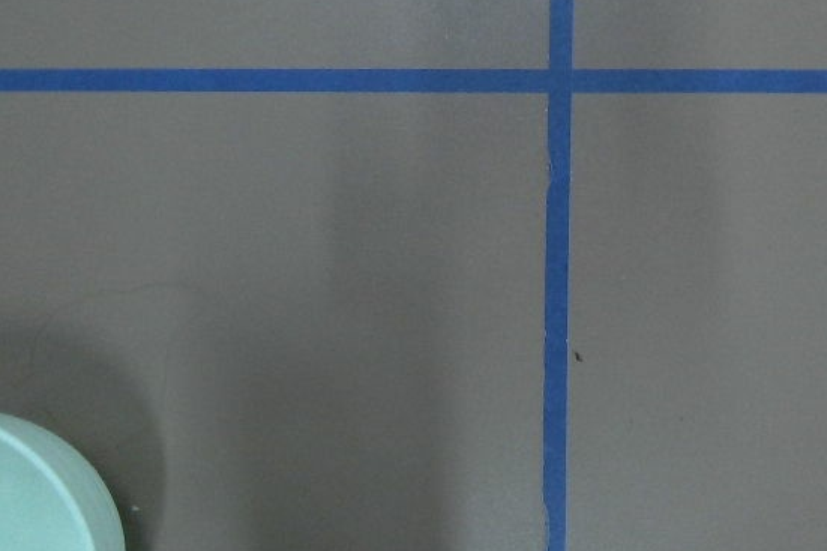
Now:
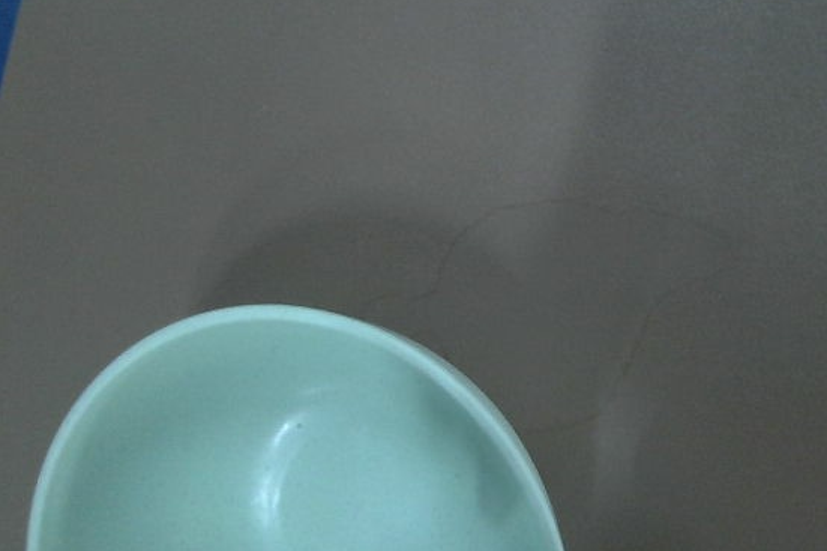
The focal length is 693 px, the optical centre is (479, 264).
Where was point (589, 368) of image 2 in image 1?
[140, 377]
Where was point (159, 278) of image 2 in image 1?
out of view
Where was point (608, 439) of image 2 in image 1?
[165, 417]
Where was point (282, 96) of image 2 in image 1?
out of view
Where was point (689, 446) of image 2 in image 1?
[213, 405]
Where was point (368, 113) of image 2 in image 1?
out of view
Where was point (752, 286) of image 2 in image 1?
[218, 297]
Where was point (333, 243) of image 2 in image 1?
out of view
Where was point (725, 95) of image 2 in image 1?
[169, 190]
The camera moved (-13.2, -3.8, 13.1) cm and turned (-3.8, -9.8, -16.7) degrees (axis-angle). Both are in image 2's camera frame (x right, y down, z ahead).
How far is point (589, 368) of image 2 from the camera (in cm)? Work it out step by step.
Same point in image 1: (140, 377)
Lens distortion: small
Corrected for the turn = (140, 377) rotated by (3.8, 9.8, 16.7) degrees = (266, 247)
Disparity in x = 266 - 589 = -323 px
Pixels from centre = 266 - 479 = -213 px
Depth = (focal length × move right - pixels from centre × move ahead) / disparity = (693 × (-13.2) - (-213) × 13.1) / (-323) = (-9147.6 - (-2790.3)) / (-323) = -6357.3 / (-323) = 19.7 cm
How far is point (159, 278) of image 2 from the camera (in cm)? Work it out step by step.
Same point in image 1: out of view, so can't triangulate
Depth by eye ≈ 22.3 cm
